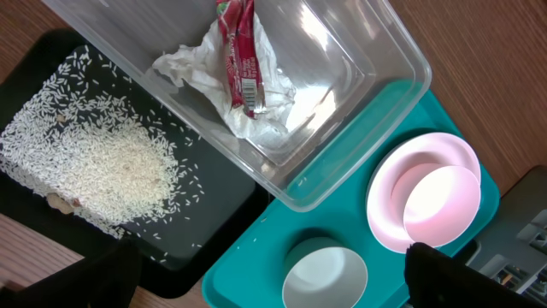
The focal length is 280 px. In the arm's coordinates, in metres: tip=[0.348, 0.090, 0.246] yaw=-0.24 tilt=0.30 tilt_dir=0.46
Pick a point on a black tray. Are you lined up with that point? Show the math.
Black tray: at (169, 277)
Where the gripper would land: (227, 134)
Error right in the picture ≈ -0.080 m
Error up in the picture ≈ -0.192 m
Picture right, in the arm's axes = (cos(yaw), sin(yaw)) = (cos(-0.24), sin(-0.24)) = (0.971, -0.238)
Picture up, in the arm's axes = (-sin(yaw), cos(yaw)) = (0.238, 0.971)
Move = error right × picture right + error up × picture up = -0.080 × (0.971, -0.238) + (-0.192) × (0.238, 0.971) = (-0.123, -0.167) m
Goal = tip + move = (0.348, 0.090) + (-0.123, -0.167) = (0.225, -0.077) m
Length of the move = √((-0.123)² + (-0.167)²) = 0.207 m
Lined up (within 0.02 m)? 0.207 ≥ 0.02, so no
